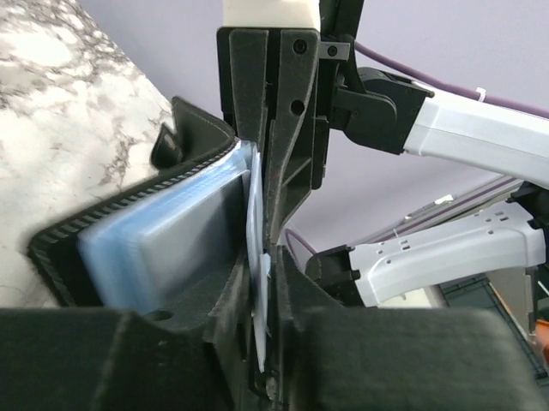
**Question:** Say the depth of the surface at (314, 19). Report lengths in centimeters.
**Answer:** 18.2

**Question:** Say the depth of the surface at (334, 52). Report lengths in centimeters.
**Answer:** 20.5

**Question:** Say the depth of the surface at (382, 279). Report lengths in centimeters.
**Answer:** 37.8

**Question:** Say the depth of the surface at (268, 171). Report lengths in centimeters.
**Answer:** 18.0

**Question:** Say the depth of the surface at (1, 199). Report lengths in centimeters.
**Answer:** 24.3

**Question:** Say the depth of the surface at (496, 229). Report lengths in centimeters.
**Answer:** 34.6

